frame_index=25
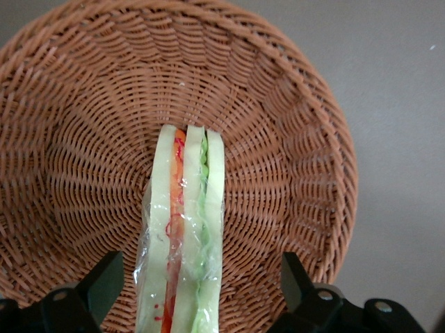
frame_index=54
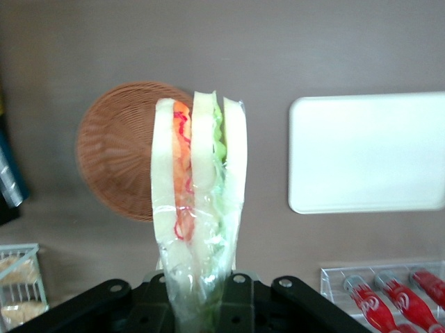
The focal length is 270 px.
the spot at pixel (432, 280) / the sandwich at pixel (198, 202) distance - 76 cm.
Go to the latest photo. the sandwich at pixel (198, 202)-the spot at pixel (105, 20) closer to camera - The sandwich at pixel (198, 202).
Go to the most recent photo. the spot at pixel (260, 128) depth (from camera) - 60 cm.
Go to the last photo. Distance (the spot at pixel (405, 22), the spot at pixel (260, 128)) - 36 cm.
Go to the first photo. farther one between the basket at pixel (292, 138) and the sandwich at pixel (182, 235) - The basket.
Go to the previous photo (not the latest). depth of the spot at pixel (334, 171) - 19 cm.
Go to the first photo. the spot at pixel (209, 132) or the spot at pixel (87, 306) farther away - The spot at pixel (209, 132).
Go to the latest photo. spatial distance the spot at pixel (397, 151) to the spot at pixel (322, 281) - 36 cm.
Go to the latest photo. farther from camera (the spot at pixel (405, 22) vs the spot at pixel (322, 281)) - The spot at pixel (322, 281).
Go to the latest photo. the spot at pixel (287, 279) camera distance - 11 cm.
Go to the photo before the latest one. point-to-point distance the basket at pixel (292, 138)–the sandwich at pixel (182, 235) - 12 cm.
